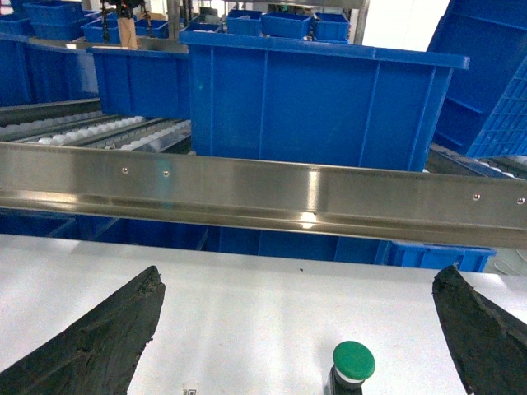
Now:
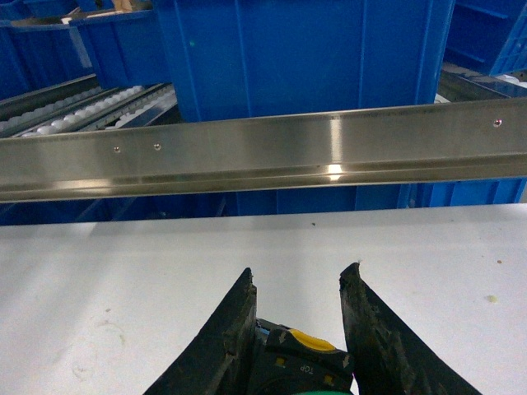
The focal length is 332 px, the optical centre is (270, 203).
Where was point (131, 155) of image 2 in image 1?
[137, 178]
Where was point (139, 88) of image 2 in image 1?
[140, 119]
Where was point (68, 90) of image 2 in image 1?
[70, 109]
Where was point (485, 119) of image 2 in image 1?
[466, 192]
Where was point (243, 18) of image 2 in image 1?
[268, 73]
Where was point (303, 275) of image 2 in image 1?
[289, 317]
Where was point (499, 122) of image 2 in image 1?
[478, 196]
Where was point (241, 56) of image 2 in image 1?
[261, 105]
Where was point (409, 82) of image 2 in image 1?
[404, 151]
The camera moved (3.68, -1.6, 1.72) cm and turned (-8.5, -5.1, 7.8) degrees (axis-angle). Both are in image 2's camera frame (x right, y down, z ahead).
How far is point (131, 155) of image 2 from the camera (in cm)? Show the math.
In image 1: (137, 178)
Lens distortion: small
With the camera's turn undone = (137, 178) rotated by (8.5, 5.1, -7.8) degrees = (163, 146)
Parallax in x = 163 − 131 = 32 px
Pixels from centre = 163 − 270 = -107 px
Depth = (focal length × move right − pixels from centre × move ahead) ÷ parallax = (332 × 3.68 − (-107) × 1.72) ÷ 32 = (1221.76 − (-184.04)) ÷ 32 = 1405.8 ÷ 32 = 43.9 cm
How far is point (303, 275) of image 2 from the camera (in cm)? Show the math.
In image 1: (289, 317)
Lens distortion: small
With the camera's turn undone = (289, 317) rotated by (8.5, 5.1, -7.8) degrees = (329, 260)
Parallax in x = 329 − 303 = 26 px
Pixels from centre = 329 − 270 = 59 px
Depth = (focal length × move right − pixels from centre × move ahead) ÷ parallax = (332 × 3.68 − 59 × 1.72) ÷ 26 = (1221.76 − 101.48) ÷ 26 = 1120.28 ÷ 26 = 43.1 cm
